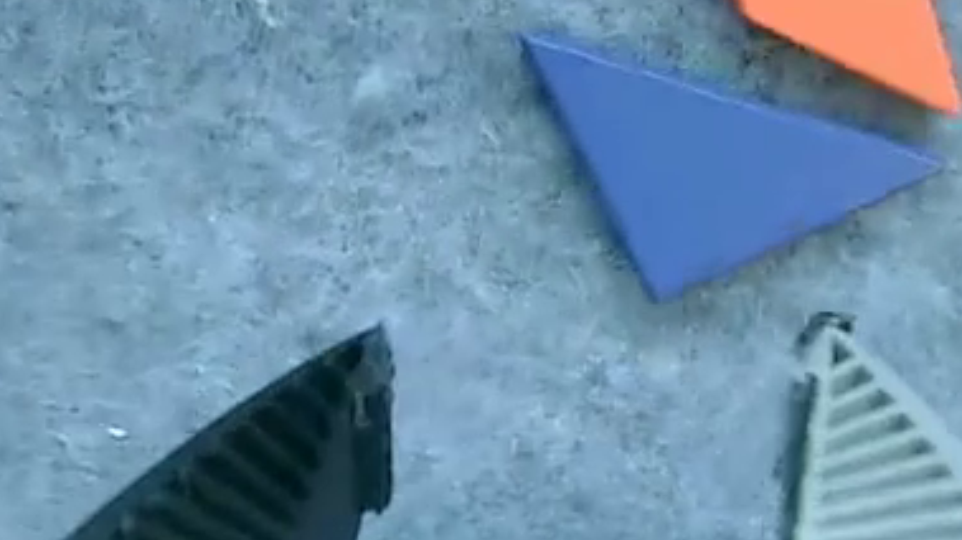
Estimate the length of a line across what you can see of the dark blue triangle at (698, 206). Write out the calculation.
Actual size ≈ 3.2 cm
Edges: (671, 294), (733, 96)
Size in pixels = √((733 − 671)² + (294 − 96)²) = 207 px
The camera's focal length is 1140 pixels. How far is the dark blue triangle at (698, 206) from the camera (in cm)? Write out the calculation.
Depth = focal length × actual size / size in pixels = 1140 × 3.2 / 207 = 17.6 cm
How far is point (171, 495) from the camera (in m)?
0.100
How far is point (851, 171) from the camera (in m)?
0.170
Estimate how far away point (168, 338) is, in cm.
20.0
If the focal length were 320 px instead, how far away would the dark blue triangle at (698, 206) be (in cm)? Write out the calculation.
Depth = focal length × actual size / size in pixels = 320 × 3.2 / 207 = 4.9 cm
